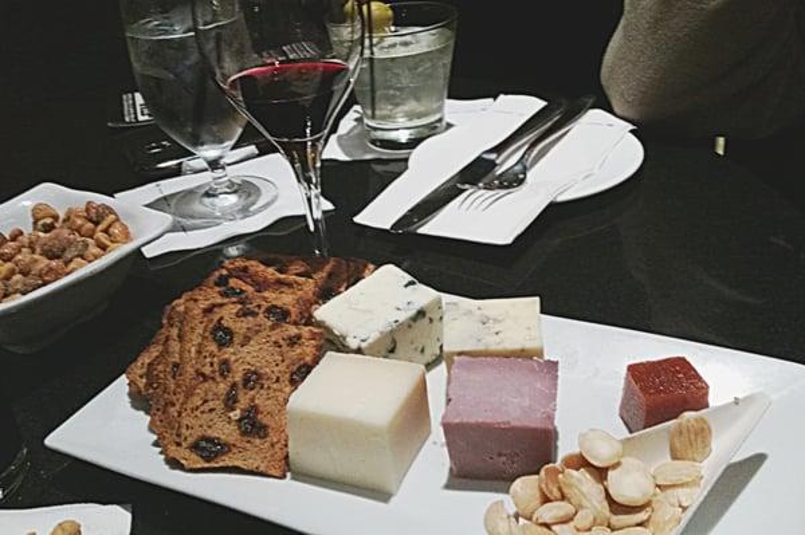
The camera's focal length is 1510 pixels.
Sanity check: how long is the white napkin at (472, 144) really (inches)? Just the number. -> 8.7
How far into the scene is the butter knife, counting from the camera (inches)? Just the number. -> 44.9
Is the white napkin at (472, 144) more than 5.9 inches wide, edge to edge? Yes or no? -> no
